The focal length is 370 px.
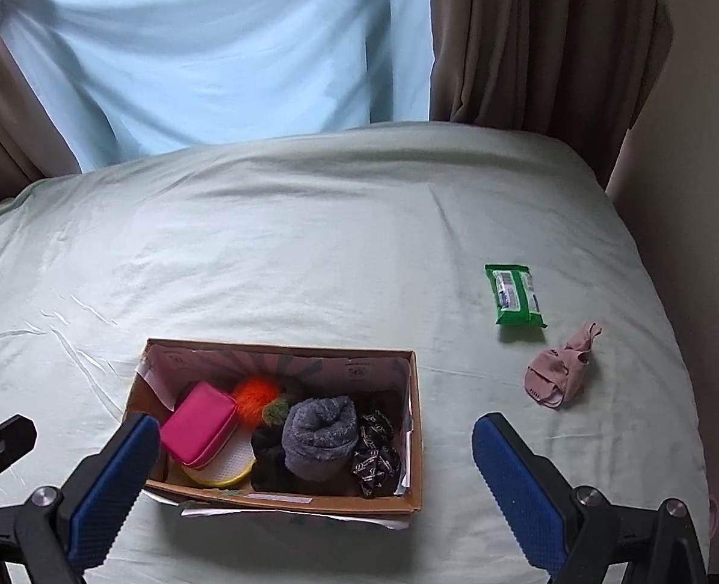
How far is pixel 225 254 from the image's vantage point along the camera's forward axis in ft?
1.928

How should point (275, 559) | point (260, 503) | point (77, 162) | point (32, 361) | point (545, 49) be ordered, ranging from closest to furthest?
point (260, 503) → point (275, 559) → point (32, 361) → point (545, 49) → point (77, 162)

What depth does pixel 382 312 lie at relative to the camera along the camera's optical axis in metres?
0.513

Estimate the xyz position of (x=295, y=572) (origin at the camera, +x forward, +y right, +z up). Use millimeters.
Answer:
(311, -60, -302)

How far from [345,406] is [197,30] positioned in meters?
0.945

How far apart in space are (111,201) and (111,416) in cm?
54.2

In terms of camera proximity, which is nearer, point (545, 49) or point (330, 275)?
point (330, 275)

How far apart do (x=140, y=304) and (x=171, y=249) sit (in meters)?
0.123

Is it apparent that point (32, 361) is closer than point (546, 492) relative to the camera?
No

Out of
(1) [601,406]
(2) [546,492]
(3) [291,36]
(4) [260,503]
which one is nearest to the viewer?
(2) [546,492]

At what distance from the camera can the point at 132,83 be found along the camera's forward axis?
79.7 centimetres

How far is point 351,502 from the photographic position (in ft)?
1.035

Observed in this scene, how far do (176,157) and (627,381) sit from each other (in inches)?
39.17

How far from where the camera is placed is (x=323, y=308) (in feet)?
1.707

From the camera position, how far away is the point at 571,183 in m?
0.658

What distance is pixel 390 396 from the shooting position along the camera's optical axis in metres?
0.434

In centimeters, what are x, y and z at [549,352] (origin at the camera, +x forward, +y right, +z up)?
(44.3, 25.4, -7.6)

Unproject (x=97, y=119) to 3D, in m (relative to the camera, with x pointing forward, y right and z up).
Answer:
(0.874, -0.817, 0.578)

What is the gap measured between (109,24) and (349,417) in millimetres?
1113

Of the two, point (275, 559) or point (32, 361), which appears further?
point (32, 361)

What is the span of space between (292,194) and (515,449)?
634mm

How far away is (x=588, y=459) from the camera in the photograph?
36.8 cm

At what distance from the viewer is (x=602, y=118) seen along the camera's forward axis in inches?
28.26
